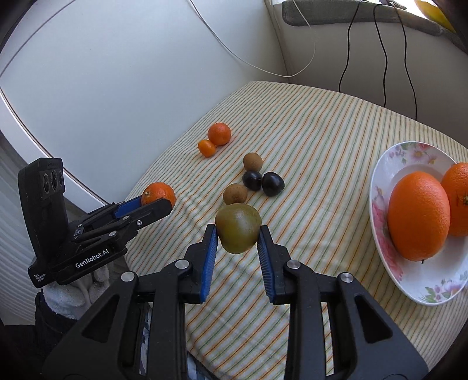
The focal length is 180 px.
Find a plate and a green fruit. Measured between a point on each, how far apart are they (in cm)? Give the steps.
Plate: pixel (380, 231), depth: about 10.7 cm
Green fruit: pixel (238, 228), depth: about 10.4 cm
Gap across the image: about 11.6 cm
Depth gap = 10.7 - 10.4 = 0.3 cm
Total distance = sqrt(gap across the image^2 + depth gap^2) = sqrt(11.6^2 + 0.3^2) = 11.6 cm
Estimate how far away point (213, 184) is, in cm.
23.5
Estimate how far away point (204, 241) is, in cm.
9.6
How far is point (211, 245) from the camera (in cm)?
9.3
